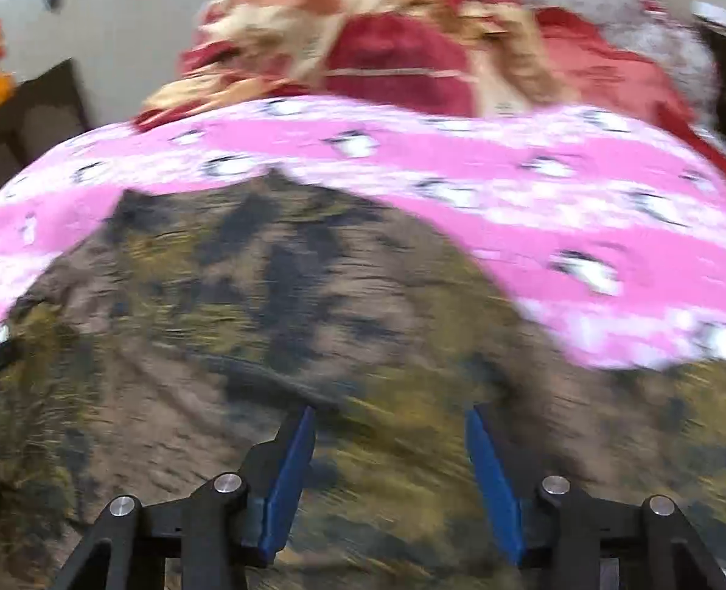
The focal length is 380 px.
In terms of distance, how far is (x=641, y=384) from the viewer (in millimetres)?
161

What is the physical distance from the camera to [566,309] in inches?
7.86

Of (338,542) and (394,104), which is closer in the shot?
(338,542)

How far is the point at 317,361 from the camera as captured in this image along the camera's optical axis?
195 mm

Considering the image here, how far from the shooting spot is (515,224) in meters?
0.252

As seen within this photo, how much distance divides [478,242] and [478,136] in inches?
7.00

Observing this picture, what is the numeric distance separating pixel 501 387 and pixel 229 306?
0.532 feet

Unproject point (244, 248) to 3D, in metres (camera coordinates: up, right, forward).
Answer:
(0.030, -0.075, 0.229)

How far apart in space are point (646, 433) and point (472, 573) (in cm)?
11.6

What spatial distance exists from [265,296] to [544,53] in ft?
2.232

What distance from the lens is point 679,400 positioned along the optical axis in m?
0.144

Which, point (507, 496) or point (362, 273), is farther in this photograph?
point (362, 273)

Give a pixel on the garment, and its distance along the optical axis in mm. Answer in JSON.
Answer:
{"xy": [274, 308], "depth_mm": 211}

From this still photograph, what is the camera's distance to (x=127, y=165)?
318 millimetres

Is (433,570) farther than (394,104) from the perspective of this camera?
No

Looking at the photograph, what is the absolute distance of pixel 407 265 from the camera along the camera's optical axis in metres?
0.213

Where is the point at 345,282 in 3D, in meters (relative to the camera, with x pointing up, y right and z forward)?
(0.007, -0.010, 0.212)

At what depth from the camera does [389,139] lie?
337 millimetres
